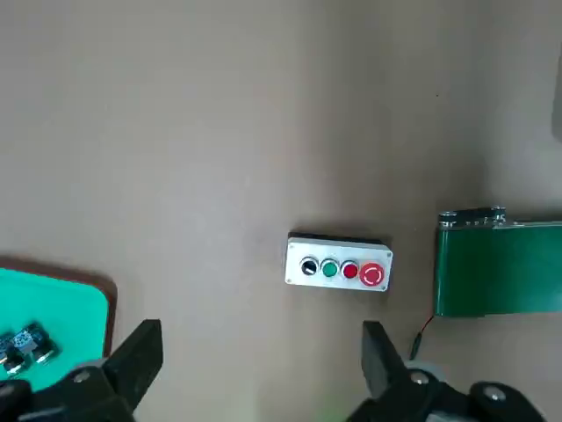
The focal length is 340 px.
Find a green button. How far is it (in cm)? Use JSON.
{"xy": [330, 268], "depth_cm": 54.3}
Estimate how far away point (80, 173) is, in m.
0.585
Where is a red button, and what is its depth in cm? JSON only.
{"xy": [371, 274], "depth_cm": 53.5}
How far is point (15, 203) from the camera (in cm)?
59.4
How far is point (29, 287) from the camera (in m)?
0.611
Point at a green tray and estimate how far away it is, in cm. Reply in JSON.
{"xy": [75, 311], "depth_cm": 62.0}
